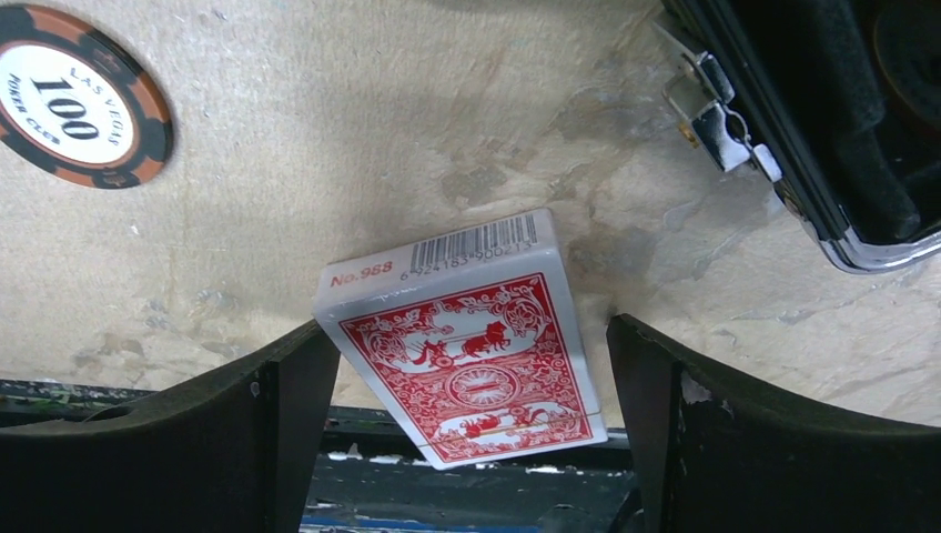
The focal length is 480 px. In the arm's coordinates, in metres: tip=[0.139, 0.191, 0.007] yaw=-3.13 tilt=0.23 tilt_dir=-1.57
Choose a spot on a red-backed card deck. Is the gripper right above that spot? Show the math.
Red-backed card deck: pixel (445, 311)
Spot straight below the gripper: (474, 323)
Offset right in the picture ≈ -0.007 m
Offset up in the picture ≈ 0.020 m
Picture right, in the arm's axes = (cos(yaw), sin(yaw)) = (cos(-3.13), sin(-3.13)) = (-1.000, -0.012)
Picture up, in the arm's axes = (-sin(yaw), cos(yaw)) = (0.012, -1.000)
Move = offset right * picture right + offset up * picture up = -0.007 * (-1.000, -0.012) + 0.020 * (0.012, -1.000) = (0.007, -0.020) m
Target = tip + move = (0.139, 0.191) + (0.007, -0.020) = (0.146, 0.171) m
Distance to move = sqrt(0.007^2 + (-0.020)^2) = 0.021 m
Lined up (within 0.02 m)? 0.021 >= 0.02, so no
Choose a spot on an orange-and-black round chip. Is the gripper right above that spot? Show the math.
Orange-and-black round chip: pixel (87, 122)
Spot straight below the gripper: (474, 323)
Offset right in the picture ≈ -0.085 m
Offset up in the picture ≈ 0.065 m
Picture right, in the arm's axes = (cos(yaw), sin(yaw)) = (cos(-3.13), sin(-3.13)) = (-1.000, -0.012)
Picture up, in the arm's axes = (-sin(yaw), cos(yaw)) = (0.012, -1.000)
Move = offset right * picture right + offset up * picture up = -0.085 * (-1.000, -0.012) + 0.065 * (0.012, -1.000) = (0.086, -0.064) m
Target = tip + move = (0.139, 0.191) + (0.086, -0.064) = (0.225, 0.127) m
Distance to move = sqrt(0.086^2 + (-0.064)^2) = 0.107 m
Lined up (within 0.02 m)? 0.107 >= 0.02, so no
